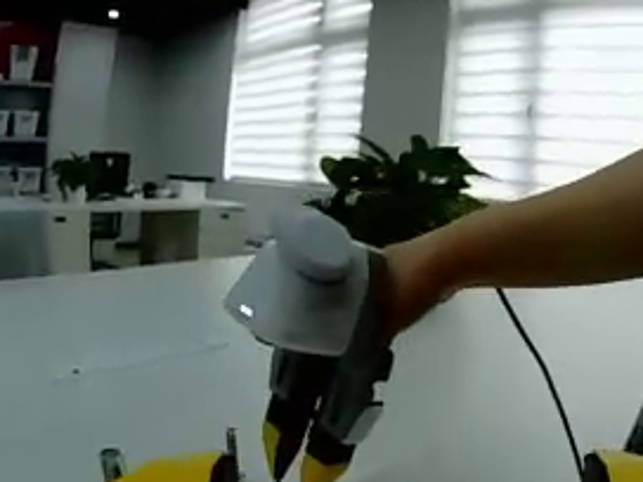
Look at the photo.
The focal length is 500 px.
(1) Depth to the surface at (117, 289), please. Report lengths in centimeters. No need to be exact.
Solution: 108 cm
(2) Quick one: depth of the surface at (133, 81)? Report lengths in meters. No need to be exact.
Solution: 3.91 m
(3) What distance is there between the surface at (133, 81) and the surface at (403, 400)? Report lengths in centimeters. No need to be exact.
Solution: 404 cm
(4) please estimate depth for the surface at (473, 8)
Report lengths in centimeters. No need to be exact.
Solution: 225 cm
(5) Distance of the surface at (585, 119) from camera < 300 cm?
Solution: yes
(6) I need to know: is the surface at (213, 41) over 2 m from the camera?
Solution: yes
